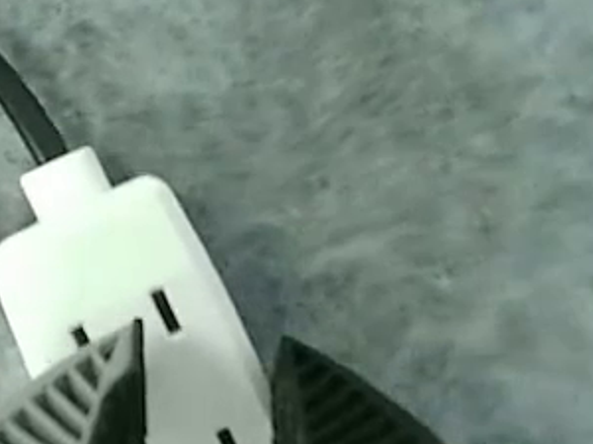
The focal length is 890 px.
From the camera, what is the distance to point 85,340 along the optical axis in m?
0.127

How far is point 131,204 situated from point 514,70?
6.9 centimetres

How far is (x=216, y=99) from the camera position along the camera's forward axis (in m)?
0.141

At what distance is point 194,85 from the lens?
0.140 metres

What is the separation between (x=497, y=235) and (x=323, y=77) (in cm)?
3.9

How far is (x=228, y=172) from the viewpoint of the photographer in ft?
0.465

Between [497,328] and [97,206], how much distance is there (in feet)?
0.230

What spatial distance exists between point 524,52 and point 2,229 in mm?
89

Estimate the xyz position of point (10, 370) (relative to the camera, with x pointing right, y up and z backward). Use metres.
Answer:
(-0.044, -0.023, -0.137)

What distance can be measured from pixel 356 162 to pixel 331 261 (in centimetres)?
1.7

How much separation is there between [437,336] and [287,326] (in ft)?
0.083

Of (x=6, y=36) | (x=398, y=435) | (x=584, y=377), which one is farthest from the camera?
(x=584, y=377)

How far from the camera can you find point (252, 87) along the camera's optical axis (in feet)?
0.466

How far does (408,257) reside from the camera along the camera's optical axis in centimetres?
14.8

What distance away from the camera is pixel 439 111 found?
14.8cm

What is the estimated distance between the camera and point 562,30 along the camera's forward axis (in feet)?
0.499

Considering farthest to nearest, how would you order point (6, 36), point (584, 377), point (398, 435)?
point (584, 377) → point (6, 36) → point (398, 435)

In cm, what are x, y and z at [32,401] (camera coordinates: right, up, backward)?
(-3.1, -2.1, -10.5)

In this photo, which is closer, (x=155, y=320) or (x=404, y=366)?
(x=155, y=320)

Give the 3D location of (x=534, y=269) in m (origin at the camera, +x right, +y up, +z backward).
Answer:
(0.040, -0.008, -0.153)

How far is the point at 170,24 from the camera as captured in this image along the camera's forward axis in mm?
139

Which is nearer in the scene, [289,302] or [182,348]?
[182,348]

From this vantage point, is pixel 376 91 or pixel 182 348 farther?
pixel 376 91
